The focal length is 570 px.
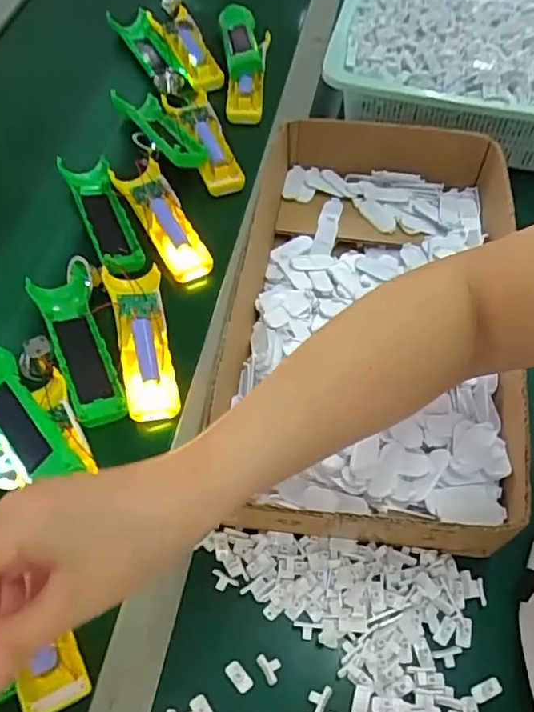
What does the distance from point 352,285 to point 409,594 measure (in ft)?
0.926

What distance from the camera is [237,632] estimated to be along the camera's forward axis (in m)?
0.382

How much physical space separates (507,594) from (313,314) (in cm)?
27.9

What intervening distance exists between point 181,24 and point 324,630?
70.3 centimetres

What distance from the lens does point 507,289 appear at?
33.5 centimetres

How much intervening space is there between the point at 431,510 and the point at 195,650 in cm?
19.1

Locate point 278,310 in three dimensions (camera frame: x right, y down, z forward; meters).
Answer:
(0.010, -0.037, 0.505)

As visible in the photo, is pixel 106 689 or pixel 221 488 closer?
pixel 221 488

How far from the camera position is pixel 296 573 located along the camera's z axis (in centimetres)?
40.3

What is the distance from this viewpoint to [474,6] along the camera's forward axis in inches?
24.57

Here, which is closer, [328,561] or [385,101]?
[328,561]

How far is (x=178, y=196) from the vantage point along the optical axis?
59.6 cm

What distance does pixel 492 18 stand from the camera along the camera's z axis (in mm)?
633

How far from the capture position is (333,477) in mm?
403

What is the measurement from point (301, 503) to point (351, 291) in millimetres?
217

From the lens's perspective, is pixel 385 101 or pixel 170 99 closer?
pixel 385 101

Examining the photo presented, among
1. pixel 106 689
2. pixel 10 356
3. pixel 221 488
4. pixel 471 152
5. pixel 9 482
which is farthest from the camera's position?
pixel 471 152

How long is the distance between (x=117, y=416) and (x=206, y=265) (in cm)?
18.0

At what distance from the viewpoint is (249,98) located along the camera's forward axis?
2.251 feet

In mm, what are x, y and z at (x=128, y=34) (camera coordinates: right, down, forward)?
(-165, -381, 748)

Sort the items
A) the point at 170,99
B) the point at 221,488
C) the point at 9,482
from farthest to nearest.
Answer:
the point at 170,99
the point at 9,482
the point at 221,488

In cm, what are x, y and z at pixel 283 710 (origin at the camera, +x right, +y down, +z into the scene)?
(1.0, 23.4, 35.2)

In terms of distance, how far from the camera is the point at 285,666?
368 millimetres
